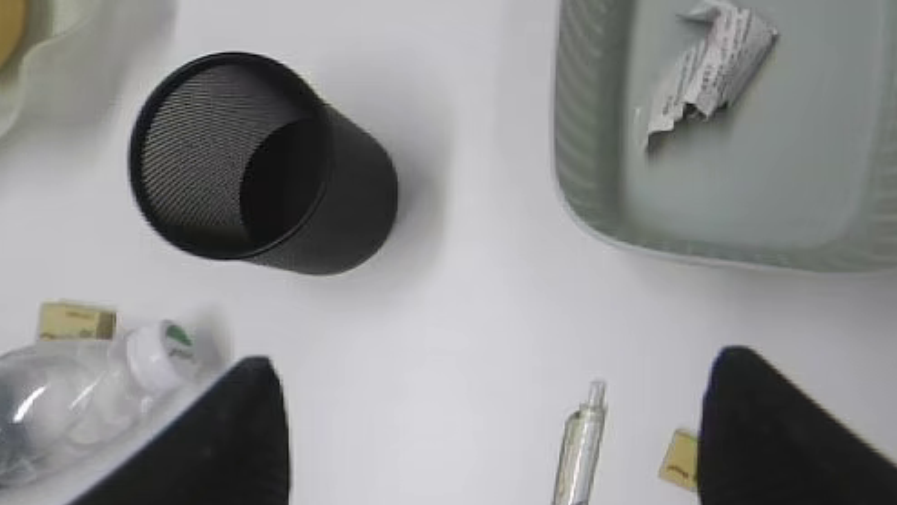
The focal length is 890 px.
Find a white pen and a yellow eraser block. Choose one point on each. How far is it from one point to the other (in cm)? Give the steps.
White pen: pixel (583, 427), depth ≈ 39.8 cm
Yellow eraser block: pixel (62, 318), depth ≈ 43.7 cm
Gap in the image plane ≈ 25.4 cm
Depth gap = 43.7 - 39.8 = 3.9 cm
Straight-line distance = √(gap in the image plane² + depth gap²) = √(25.4² + 3.9²) = 25.7 cm
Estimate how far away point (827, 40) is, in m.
0.41
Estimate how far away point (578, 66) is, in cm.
36.5
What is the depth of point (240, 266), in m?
0.44
